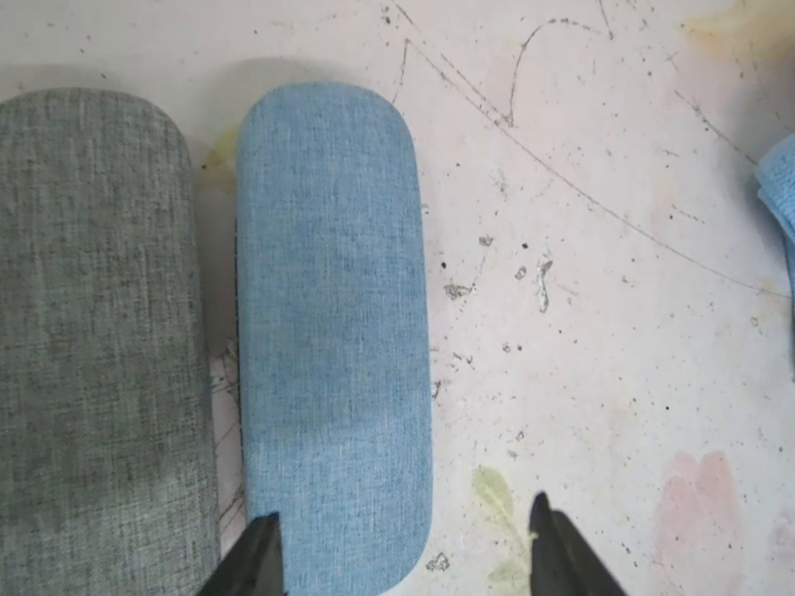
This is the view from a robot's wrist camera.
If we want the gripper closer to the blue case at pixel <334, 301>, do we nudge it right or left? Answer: Left
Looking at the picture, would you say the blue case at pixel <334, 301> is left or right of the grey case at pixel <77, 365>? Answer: Right
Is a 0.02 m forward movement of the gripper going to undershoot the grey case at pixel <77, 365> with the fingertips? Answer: Yes
